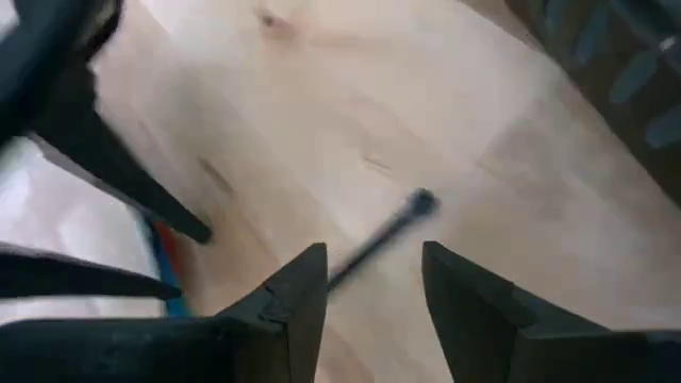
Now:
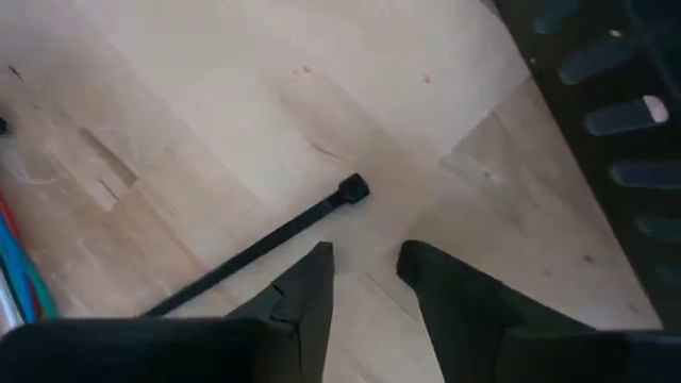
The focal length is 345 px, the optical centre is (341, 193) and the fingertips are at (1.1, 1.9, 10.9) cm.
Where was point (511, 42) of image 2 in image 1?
[540, 53]
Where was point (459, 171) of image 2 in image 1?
[493, 171]
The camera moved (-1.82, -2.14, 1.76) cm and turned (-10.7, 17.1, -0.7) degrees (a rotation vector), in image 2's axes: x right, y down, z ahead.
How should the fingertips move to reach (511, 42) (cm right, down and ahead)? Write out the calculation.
In image 1: (540, 53)
Lens distortion: small
With the camera's turn undone = (540, 53) rotated by (10.7, -17.1, 0.7) degrees = (433, -5)
Shift in x = 433 − 511 = -78 px
Pixels from centre = 433 − 341 = 92 px
Depth = (focal length × move right − pixels from centre × move ahead) / shift = (345 × (-1.82) − 92 × 1.76) / (-78) = (-627.9 − 161.92) / (-78) = -789.82 / (-78) = 10.1 cm
Right of the camera = (x − centre x) × depth / focal length = (511 − 341) × 10.1 / 345 = 5.0 cm
Down from the camera = (y − centre y) × depth / focal length = (42 − 193) × 10.1 / 345 = -4.4 cm
From the fingertips = (right, down, depth) − fingertips = (5.0, -4.4, 10.1) − (1.1, 1.9, 10.9) = (3.9, -6.3, -0.8) cm
If I closed now, would that point be between the fingertips? no
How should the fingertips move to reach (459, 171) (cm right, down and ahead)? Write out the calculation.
In image 1: (493, 171)
Lens distortion: small
With the camera's turn undone = (493, 171) rotated by (10.7, -17.1, 0.7) degrees = (384, 110)
Shift in x = 384 − 459 = -75 px
Pixels from centre = 384 − 341 = 43 px
Depth = (focal length × move right − pixels from centre × move ahead) / shift = (345 × (-1.82) − 43 × 1.76) / (-75) = (-627.9 − 75.68) / (-75) = -703.58 / (-75) = 9.4 cm
Right of the camera = (x − centre x) × depth / focal length = (459 − 341) × 9.4 / 345 = 3.2 cm
Down from the camera = (y − centre y) × depth / focal length = (171 − 193) × 9.4 / 345 = -0.6 cm
From the fingertips = (right, down, depth) − fingertips = (3.2, -0.6, 9.4) − (1.1, 1.9, 10.9) = (2.1, -2.5, -1.5) cm
If I closed now, would that point be between the fingertips? no
